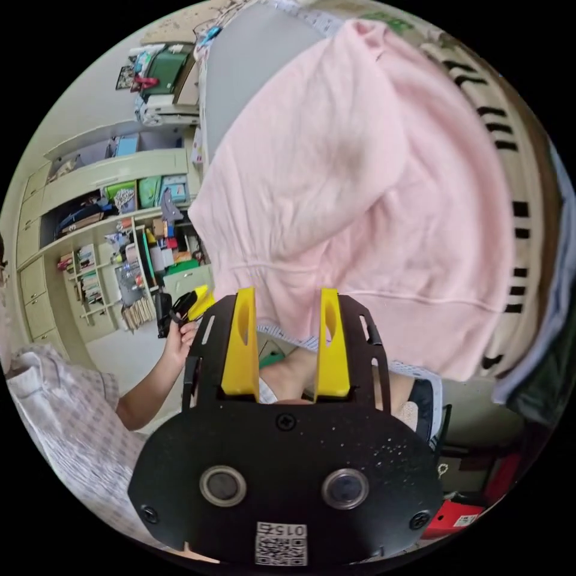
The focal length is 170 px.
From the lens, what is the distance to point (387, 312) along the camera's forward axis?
0.16m

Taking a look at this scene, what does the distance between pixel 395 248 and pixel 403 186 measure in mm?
57

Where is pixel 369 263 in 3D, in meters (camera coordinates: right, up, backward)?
(0.084, 0.028, -0.157)

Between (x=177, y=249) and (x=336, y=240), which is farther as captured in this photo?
(x=177, y=249)

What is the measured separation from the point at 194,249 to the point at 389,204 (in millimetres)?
2331

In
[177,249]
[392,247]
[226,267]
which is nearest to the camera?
[392,247]

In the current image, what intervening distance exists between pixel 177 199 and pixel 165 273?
861 millimetres

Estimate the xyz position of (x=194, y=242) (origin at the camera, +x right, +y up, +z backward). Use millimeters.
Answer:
(-1208, 636, -1980)

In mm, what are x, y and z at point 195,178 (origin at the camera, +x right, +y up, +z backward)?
(-1016, 1264, -1483)

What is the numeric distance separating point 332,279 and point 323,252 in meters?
0.03

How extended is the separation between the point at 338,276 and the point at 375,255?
53 millimetres

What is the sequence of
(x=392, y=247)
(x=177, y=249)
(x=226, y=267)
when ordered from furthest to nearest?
1. (x=177, y=249)
2. (x=226, y=267)
3. (x=392, y=247)

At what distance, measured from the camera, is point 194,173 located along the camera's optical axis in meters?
1.46

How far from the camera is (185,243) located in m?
1.83

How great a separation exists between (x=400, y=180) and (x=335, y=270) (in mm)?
118

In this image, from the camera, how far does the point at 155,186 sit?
4.113ft

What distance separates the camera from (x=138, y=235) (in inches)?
50.79

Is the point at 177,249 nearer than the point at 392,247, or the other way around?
the point at 392,247

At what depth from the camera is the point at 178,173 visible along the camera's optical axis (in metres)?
1.37

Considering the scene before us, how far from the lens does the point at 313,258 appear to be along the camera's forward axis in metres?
0.20

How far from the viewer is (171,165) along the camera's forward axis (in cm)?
128.6

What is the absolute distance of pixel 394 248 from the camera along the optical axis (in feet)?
0.44

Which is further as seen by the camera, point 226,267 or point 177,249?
point 177,249
